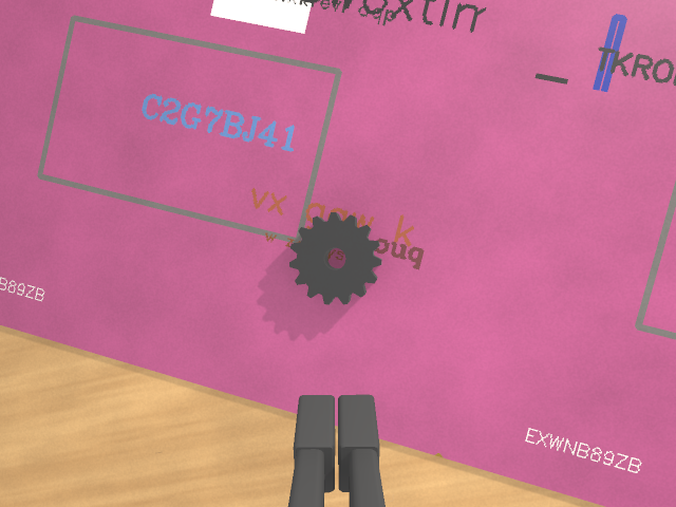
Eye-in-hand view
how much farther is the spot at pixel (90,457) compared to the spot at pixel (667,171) about 2.6 centimetres
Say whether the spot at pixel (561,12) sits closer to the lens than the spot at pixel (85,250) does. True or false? true
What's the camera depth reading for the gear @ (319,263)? about 13.1 centimetres
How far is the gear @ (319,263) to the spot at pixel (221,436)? about 7.1 centimetres
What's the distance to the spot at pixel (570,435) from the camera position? about 13.1 centimetres
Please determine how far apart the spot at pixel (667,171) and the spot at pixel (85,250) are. about 19.0 centimetres
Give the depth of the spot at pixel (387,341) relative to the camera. about 13.7 centimetres
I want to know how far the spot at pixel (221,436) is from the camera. about 14.6 centimetres
